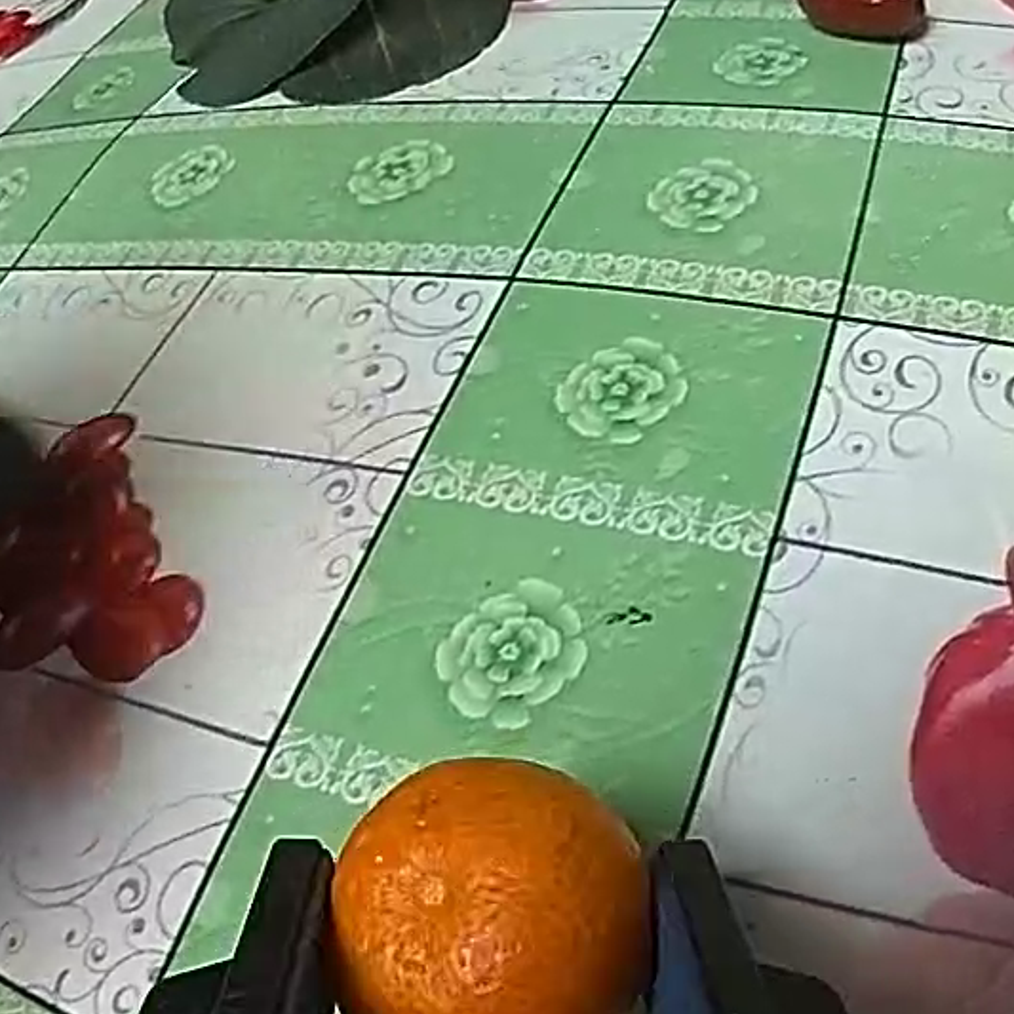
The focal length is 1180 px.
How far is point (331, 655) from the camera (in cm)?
16.9
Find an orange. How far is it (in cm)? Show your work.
Location: (493, 925)
Endpoints: (330, 928), (649, 928)
Size in the image = 649 - 330 = 319 px
Actual size ~ 3.0 cm
Depth = focal length * actual size / size in the image = 1180 * 3.0 / 319 = 11.1 cm
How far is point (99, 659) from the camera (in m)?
0.182
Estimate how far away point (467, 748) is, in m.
0.154
